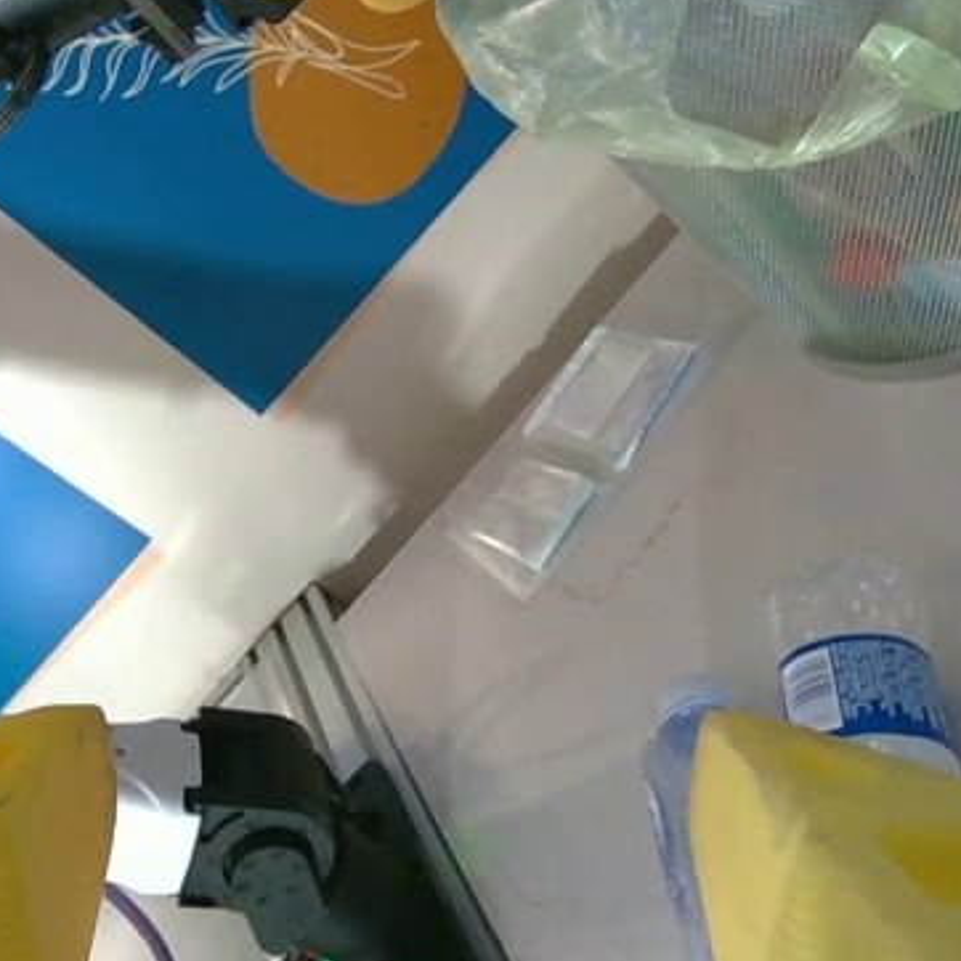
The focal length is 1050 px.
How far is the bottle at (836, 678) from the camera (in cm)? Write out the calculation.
Real size: about 5.5 cm
Opposite edges: (785, 690), (930, 658)
Apparent size = sqrt((930 - 785)^2 + (690 - 658)^2) = 148 px
Depth = focal length * real size / apparent size = 1050 * 5.5 / 148 = 39.0 cm
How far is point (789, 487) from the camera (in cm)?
53.8
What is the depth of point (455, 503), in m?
0.75
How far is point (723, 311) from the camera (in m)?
0.67
